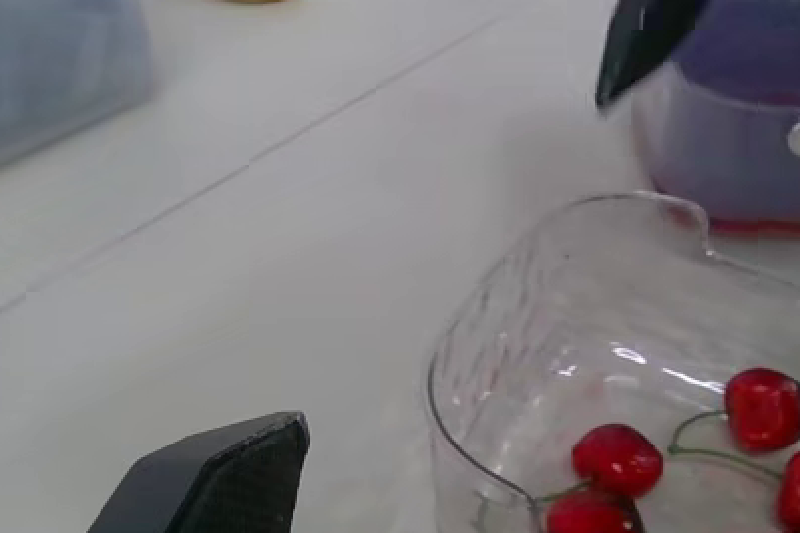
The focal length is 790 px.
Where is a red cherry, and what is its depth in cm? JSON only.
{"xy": [767, 410], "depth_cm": 29.4}
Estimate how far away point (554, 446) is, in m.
0.299
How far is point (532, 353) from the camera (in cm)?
32.9
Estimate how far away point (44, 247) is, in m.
0.363
